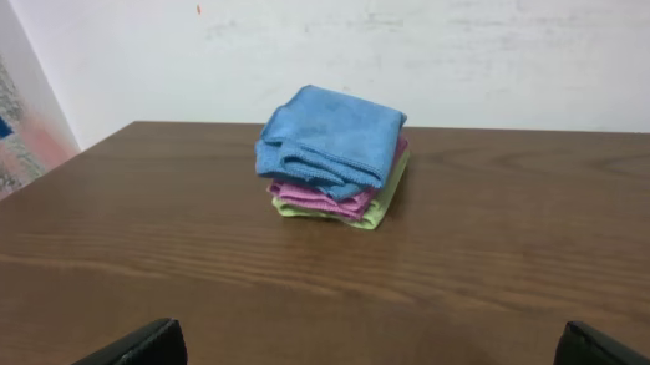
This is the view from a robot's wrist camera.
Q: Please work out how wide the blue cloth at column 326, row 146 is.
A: Around 128mm.
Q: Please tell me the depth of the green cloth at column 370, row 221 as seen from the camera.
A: Around 401mm.
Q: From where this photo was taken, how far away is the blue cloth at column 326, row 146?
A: Around 375mm.
